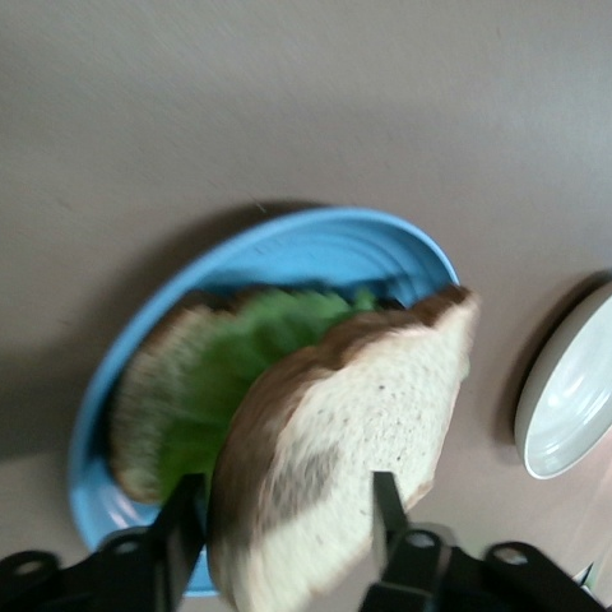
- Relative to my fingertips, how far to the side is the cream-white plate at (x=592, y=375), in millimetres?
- 264 millimetres to the right
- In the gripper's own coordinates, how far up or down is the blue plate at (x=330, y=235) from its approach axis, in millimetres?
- 90 millimetres up
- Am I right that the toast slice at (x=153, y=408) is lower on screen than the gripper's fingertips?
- Nope
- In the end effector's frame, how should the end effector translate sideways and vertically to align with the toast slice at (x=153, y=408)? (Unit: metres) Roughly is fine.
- 0.05 metres to the left, 0.03 metres up
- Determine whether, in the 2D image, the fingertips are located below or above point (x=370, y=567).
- Above
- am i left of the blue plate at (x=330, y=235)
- Yep
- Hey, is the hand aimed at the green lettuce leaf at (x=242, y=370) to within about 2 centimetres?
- Nope
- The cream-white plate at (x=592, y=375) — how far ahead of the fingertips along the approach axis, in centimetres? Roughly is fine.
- Around 30 centimetres
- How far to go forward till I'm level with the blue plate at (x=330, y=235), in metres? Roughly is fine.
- Around 0.05 metres
